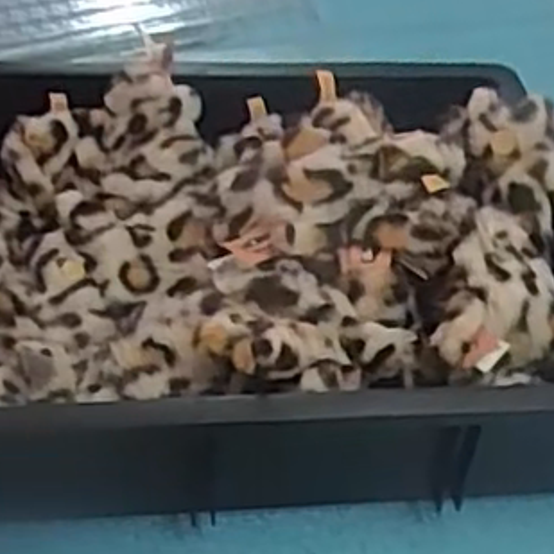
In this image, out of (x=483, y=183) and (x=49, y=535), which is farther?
(x=483, y=183)

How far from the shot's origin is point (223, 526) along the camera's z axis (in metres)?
0.535

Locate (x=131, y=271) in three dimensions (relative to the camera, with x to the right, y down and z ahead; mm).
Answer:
(-79, -2, 602)

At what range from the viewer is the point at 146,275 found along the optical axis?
60.4cm

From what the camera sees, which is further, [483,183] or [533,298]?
[483,183]

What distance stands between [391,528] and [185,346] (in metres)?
0.138

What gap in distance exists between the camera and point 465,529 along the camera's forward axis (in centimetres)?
54.4

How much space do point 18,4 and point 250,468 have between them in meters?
0.495

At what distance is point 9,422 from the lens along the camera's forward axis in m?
0.466

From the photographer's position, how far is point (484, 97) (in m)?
0.617

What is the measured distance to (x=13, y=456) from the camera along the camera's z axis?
1.543ft

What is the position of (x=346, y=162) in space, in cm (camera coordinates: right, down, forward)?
(3.7, -6.0, 58.5)

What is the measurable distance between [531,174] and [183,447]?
255 mm

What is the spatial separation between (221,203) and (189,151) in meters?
0.053

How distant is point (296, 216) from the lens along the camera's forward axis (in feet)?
1.886

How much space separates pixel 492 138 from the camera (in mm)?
612

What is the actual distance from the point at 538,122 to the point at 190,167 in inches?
7.81

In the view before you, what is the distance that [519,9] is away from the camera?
96.2cm

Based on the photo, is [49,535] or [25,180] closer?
[49,535]

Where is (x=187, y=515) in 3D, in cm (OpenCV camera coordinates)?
(-4.4, 11.8, 53.4)

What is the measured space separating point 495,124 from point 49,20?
0.389m
